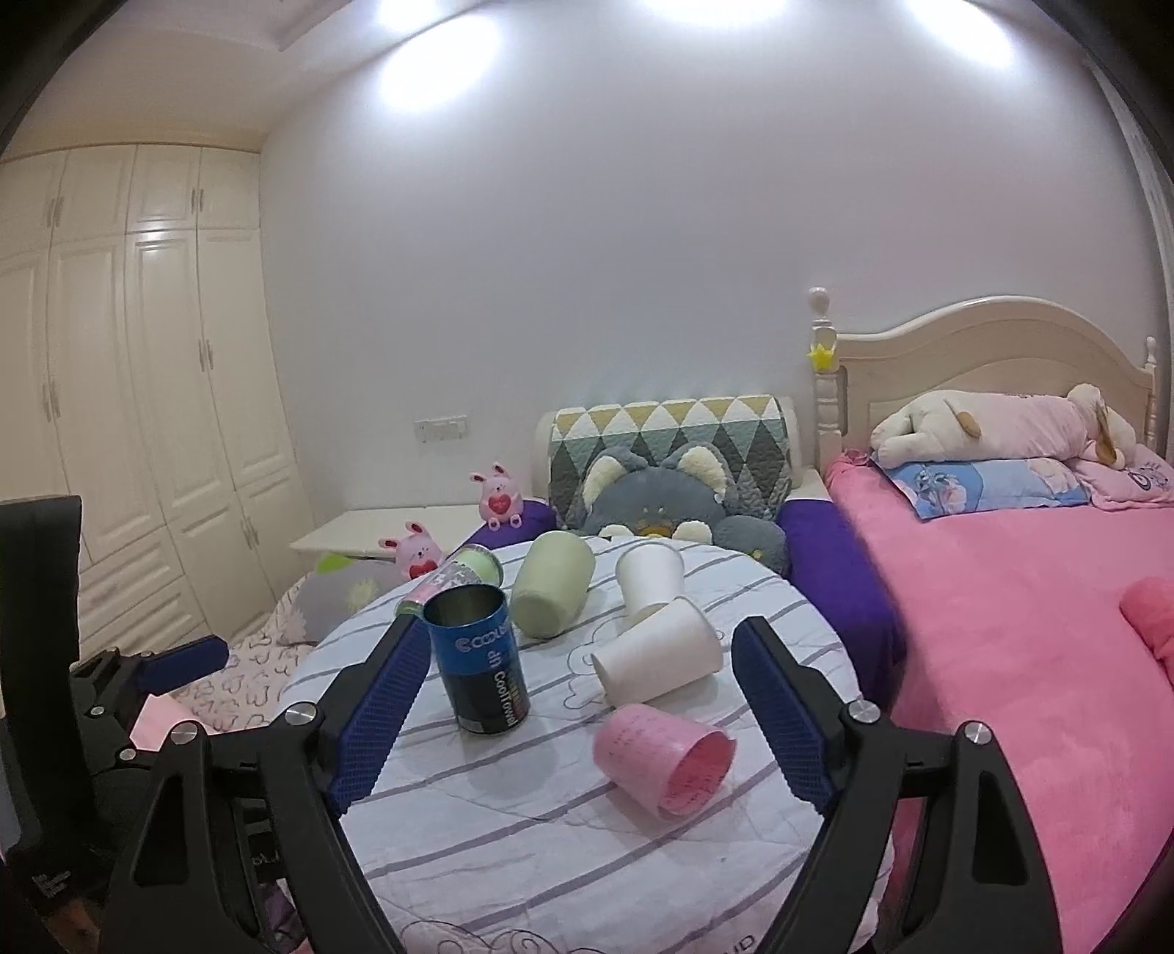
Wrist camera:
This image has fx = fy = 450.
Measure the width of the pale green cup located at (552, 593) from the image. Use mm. Approximately 75 millimetres.
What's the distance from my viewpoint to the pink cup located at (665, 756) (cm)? Approximately 21.5 centimetres.
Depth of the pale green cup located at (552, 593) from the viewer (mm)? Approximately 423 millimetres.
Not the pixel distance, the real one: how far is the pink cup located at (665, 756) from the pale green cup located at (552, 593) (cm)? Approximately 22.6 centimetres.
